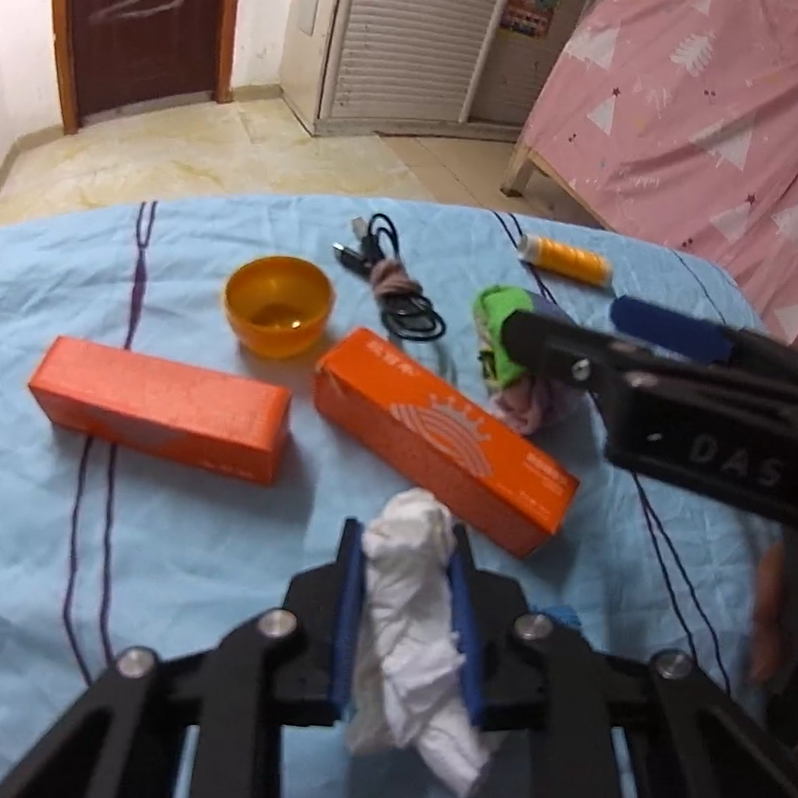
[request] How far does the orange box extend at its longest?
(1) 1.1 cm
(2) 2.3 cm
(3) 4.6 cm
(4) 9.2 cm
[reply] 4
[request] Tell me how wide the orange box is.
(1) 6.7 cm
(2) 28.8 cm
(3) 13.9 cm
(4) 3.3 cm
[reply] 4
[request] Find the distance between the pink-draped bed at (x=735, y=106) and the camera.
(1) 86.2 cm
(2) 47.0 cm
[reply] 1
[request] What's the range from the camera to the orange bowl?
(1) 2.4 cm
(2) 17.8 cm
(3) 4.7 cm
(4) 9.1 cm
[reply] 2
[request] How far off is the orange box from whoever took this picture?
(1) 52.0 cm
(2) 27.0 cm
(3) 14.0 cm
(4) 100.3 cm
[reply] 3
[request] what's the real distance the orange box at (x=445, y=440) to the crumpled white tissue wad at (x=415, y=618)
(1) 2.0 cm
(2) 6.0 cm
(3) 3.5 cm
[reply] 2
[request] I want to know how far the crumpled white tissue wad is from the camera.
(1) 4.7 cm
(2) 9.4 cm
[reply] 2
